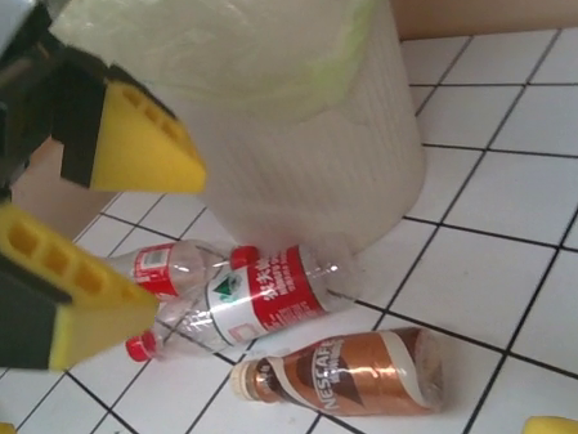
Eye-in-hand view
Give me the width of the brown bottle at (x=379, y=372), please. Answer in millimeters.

Approx. 54 mm

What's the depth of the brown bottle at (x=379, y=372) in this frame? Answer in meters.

Approx. 0.325 m

